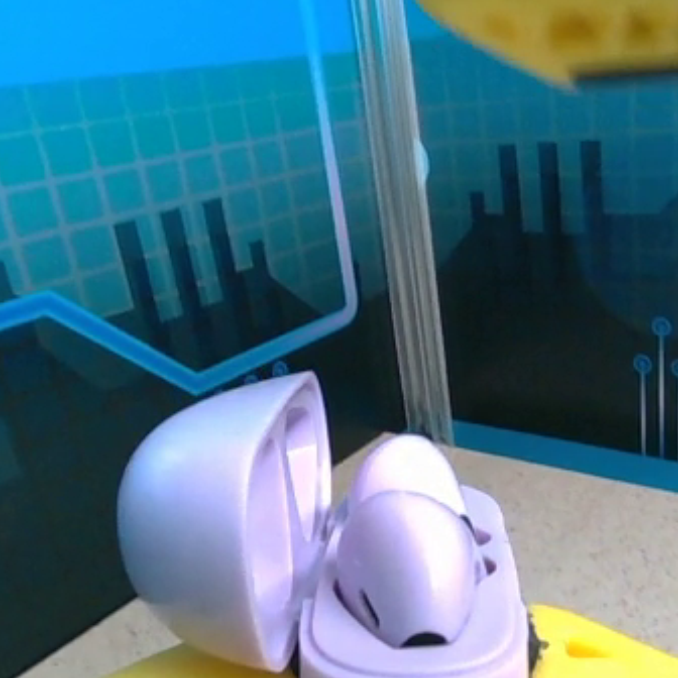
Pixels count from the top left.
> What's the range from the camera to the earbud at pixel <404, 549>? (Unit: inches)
2.5 inches.
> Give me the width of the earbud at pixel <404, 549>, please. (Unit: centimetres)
1.2 centimetres.
